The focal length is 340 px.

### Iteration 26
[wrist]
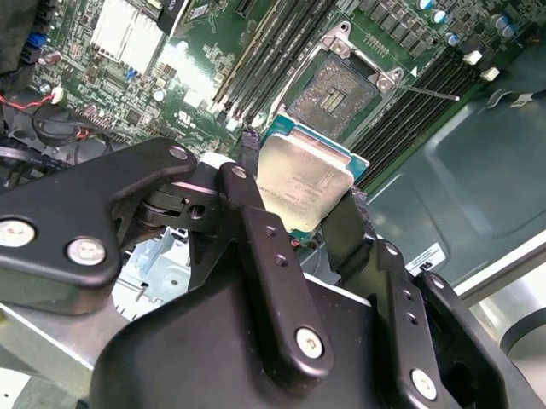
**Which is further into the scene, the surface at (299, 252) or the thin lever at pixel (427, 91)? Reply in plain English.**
The surface at (299, 252) is more distant.

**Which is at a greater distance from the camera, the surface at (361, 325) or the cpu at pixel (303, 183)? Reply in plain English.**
That's the cpu at pixel (303, 183).

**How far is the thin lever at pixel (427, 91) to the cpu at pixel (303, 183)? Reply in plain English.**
Estimated: 0.184 m.


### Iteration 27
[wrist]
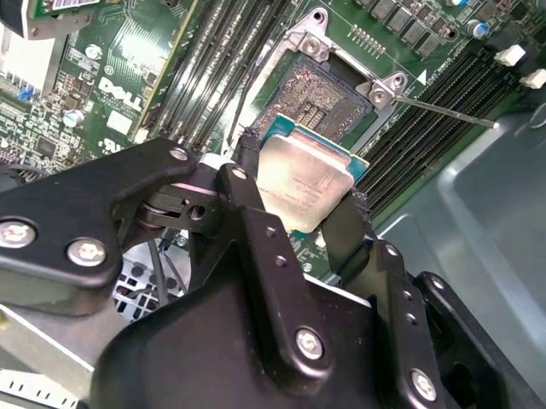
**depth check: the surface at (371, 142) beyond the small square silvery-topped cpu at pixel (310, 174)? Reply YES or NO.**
YES

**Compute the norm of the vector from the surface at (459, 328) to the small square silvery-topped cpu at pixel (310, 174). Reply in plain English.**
Estimated: 0.077 m.


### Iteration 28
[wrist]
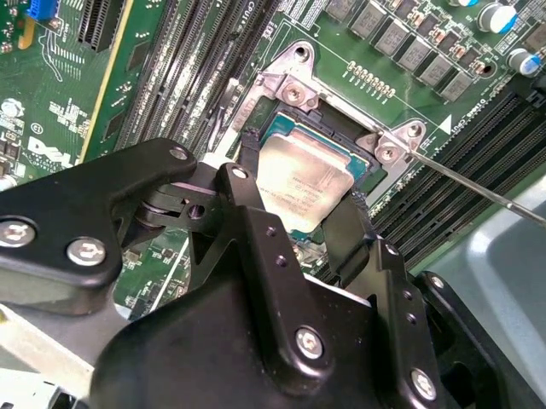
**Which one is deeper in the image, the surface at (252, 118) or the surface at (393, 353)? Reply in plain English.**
The surface at (252, 118) sits farther back.

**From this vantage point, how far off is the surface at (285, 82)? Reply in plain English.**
That's 0.126 m.

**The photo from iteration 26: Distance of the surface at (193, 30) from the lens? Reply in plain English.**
Maybe 0.256 m.

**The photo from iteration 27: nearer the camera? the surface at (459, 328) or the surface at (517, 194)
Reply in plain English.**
The surface at (459, 328) is nearer.

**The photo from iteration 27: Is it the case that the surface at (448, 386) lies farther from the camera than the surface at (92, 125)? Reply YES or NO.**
NO

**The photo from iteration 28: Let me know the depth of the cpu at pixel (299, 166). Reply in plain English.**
Maybe 0.142 m.

